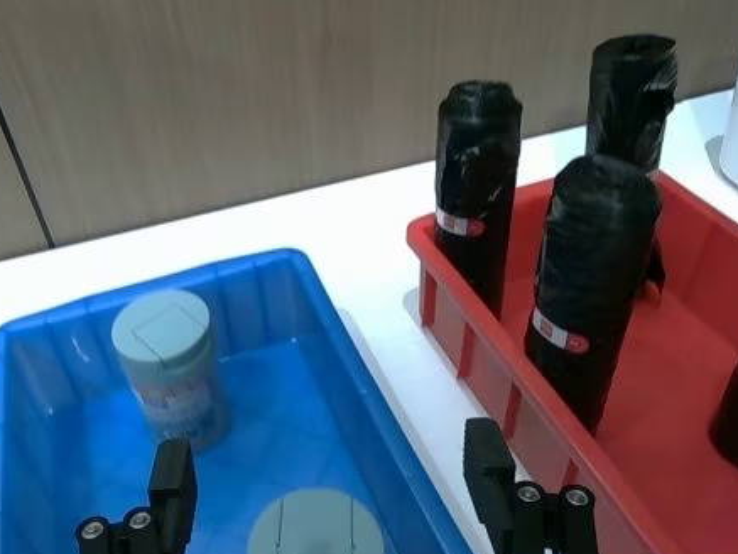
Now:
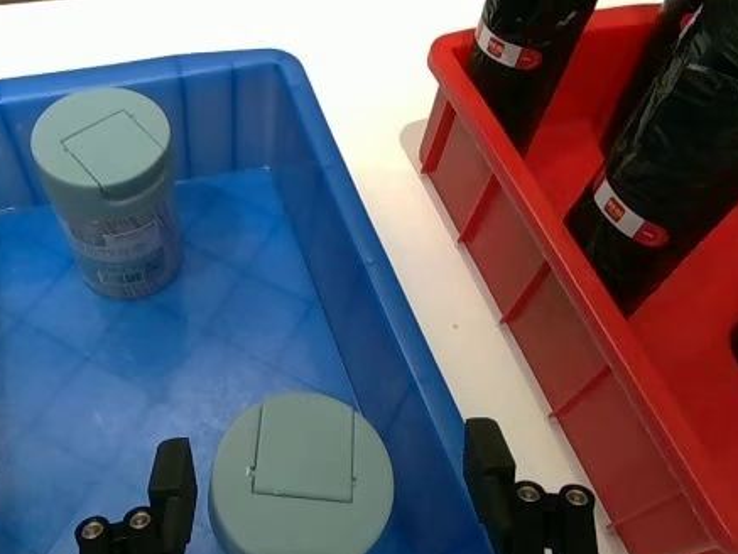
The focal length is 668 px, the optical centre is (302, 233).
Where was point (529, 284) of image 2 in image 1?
[509, 402]
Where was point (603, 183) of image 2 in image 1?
[535, 310]
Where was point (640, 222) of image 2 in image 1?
[565, 334]
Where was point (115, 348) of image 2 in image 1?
hidden
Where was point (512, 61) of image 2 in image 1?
[463, 230]
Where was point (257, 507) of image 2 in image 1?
out of view
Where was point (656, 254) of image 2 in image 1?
[585, 358]
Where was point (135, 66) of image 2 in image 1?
[184, 273]
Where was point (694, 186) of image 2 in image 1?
[586, 301]
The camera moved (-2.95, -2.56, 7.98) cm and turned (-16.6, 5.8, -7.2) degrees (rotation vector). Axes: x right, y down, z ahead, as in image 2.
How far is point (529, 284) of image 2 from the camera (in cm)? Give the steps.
Match in image 1: (509, 402)
Lens distortion: small
With the camera's turn undone = (509, 402) rotated by (16.6, -5.8, 7.2) degrees = (422, 223)
Parallax in x = 422 - 529 = -107 px
Pixels from centre = 422 - 302 = 120 px
Depth = (focal length * move right - pixels from centre * move ahead) / parallax = (668 * (-2.95) - 120 * 7.98) / (-107) = (-1970.6 - 957.6) / (-107) = -2928.2 / (-107) = 27.4 cm
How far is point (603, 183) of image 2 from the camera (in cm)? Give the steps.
Match in image 1: (535, 310)
Lens distortion: small
With the camera's turn undone = (535, 310) rotated by (16.6, -5.8, 7.2) degrees = (463, 140)
Parallax in x = 463 - 603 = -140 px
Pixels from centre = 463 - 302 = 161 px
Depth = (focal length * move right - pixels from centre * move ahead) / parallax = (668 * (-2.95) - 161 * 7.98) / (-140) = (-1970.6 - 1284.78) / (-140) = -3255.38 / (-140) = 23.3 cm
